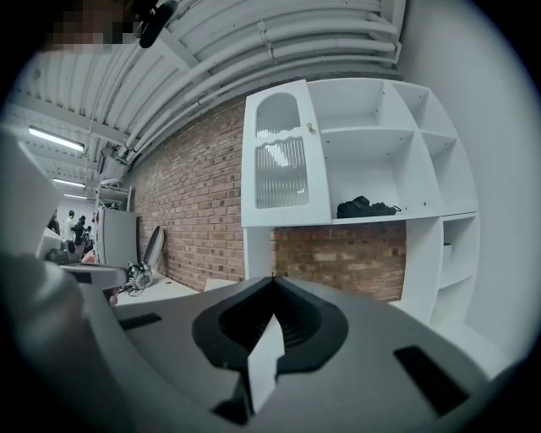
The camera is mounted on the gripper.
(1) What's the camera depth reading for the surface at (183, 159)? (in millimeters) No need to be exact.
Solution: 1102
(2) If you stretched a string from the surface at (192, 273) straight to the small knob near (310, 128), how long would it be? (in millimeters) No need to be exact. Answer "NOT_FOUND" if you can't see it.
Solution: 1282
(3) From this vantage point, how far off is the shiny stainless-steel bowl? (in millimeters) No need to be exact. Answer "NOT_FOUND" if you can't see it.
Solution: NOT_FOUND
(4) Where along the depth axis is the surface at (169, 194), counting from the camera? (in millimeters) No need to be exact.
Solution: 1125
